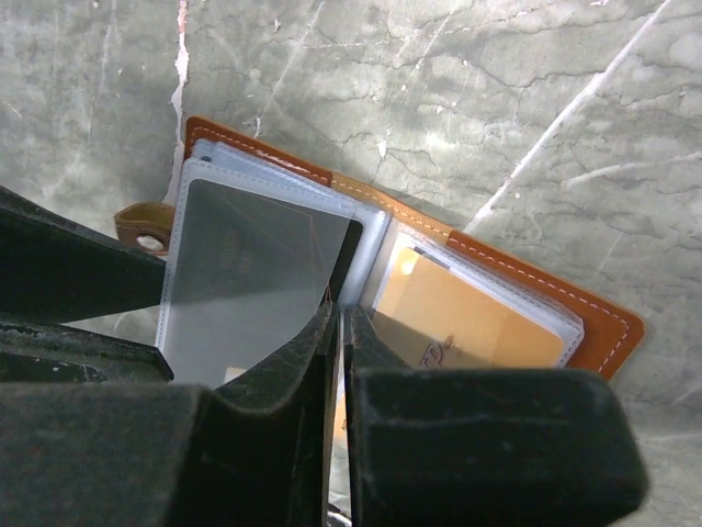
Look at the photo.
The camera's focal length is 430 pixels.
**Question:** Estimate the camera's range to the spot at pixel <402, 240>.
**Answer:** 5.2 inches

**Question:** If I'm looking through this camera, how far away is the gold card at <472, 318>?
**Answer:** 4.9 inches

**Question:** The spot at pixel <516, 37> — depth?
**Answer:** 4.4 inches

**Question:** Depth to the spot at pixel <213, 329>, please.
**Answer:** 5.9 inches

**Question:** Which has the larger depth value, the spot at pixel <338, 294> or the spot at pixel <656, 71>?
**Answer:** The spot at pixel <338, 294>

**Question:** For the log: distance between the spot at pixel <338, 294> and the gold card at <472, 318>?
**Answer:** 1.8 inches

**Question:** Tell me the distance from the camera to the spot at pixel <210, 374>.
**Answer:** 6.3 inches

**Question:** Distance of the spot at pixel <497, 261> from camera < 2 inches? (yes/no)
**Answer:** No

